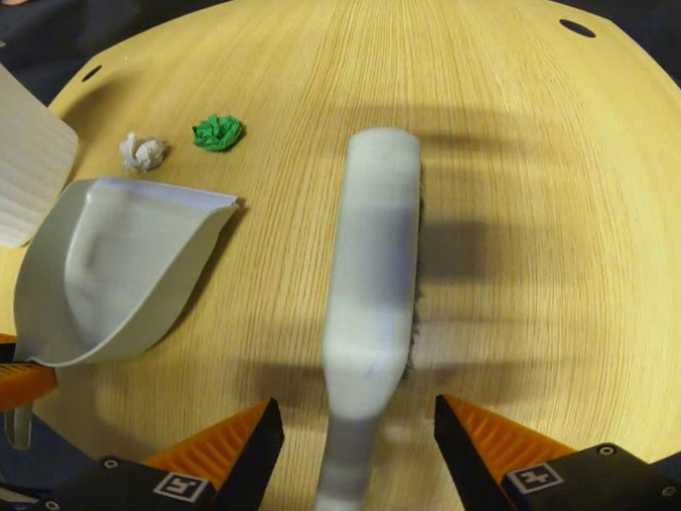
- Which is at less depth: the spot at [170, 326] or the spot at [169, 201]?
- Pretty sure it's the spot at [170, 326].
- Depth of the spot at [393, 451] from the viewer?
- Approximately 0.152 m.
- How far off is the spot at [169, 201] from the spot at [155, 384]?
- Close to 0.152 m.
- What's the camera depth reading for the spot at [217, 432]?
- The spot at [217, 432] sits about 0.107 m away.
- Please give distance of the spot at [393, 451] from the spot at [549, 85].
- 0.334 m or so.
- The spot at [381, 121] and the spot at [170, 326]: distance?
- Approximately 0.213 m.
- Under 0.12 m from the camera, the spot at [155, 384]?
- no
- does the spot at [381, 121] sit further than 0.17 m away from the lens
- yes
